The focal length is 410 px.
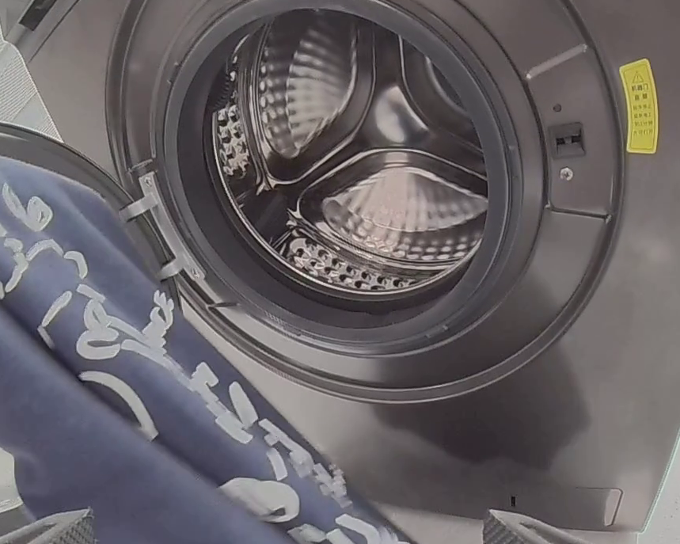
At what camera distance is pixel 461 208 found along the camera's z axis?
1.958 ft

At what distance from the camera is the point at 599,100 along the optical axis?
0.225 meters

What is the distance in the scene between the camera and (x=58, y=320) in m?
0.125

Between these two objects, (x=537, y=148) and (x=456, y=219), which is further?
(x=456, y=219)

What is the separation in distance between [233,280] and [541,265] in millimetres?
300

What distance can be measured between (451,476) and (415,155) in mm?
425

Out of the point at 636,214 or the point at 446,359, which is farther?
the point at 446,359

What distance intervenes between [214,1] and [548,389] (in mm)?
423

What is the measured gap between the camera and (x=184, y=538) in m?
0.127

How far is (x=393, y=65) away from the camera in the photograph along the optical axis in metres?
0.521

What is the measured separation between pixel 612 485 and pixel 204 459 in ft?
1.420

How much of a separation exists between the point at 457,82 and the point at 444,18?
0.137ft

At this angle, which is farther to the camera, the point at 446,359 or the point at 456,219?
the point at 456,219

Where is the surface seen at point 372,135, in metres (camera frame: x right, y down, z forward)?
(0.049, -0.198, 0.590)

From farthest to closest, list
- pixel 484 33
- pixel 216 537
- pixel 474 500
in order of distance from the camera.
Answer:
pixel 474 500 → pixel 484 33 → pixel 216 537

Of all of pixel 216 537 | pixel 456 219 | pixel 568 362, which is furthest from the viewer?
pixel 456 219

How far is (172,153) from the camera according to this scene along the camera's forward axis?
37.1 cm

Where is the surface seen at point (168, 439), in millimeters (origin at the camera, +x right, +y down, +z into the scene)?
(-64, 63, 138)

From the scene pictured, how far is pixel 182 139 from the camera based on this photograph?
14.67 inches

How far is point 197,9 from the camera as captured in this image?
0.290 meters

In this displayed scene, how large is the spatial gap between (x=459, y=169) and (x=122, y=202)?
43.5cm

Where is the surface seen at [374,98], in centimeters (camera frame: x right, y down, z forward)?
(5.1, -24.0, 55.6)

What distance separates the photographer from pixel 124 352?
135mm
